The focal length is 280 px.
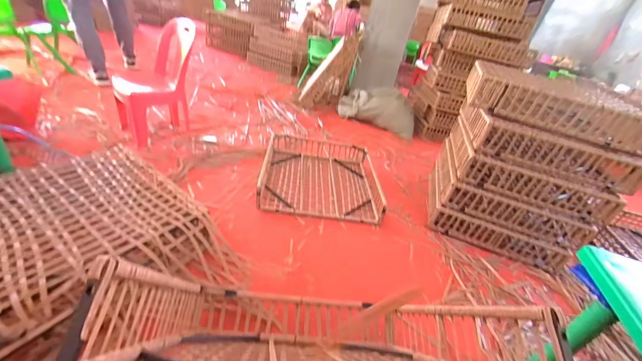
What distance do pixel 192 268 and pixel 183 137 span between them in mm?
1311

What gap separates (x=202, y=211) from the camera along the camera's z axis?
3.929 ft

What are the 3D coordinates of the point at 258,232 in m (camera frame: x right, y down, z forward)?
(-0.299, 0.251, 1.349)

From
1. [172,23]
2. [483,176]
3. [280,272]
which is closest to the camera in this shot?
[280,272]

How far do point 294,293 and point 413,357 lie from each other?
1.553 ft

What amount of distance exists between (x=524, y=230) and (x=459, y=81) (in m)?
1.620

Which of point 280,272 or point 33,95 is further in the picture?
point 33,95

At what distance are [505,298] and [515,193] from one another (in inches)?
19.01

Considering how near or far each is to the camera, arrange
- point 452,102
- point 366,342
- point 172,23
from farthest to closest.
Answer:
point 452,102 → point 172,23 → point 366,342

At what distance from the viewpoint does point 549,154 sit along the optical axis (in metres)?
1.253

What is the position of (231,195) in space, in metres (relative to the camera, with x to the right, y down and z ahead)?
(-0.496, 0.082, 1.571)

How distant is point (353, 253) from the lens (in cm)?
133.3

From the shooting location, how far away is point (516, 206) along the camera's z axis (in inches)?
53.77

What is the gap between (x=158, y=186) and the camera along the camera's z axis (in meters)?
1.303

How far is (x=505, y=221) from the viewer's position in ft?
4.616

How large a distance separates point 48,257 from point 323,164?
1.496m

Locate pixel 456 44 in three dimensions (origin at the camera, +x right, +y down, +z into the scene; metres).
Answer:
(1.177, -1.182, 2.455)

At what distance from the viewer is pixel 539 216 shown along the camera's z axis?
1.348m

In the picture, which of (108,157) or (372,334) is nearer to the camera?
(372,334)

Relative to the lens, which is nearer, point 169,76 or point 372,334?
point 372,334

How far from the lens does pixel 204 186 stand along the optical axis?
1.646 m

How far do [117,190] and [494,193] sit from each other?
5.677 feet

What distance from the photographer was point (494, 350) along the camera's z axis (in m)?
1.029
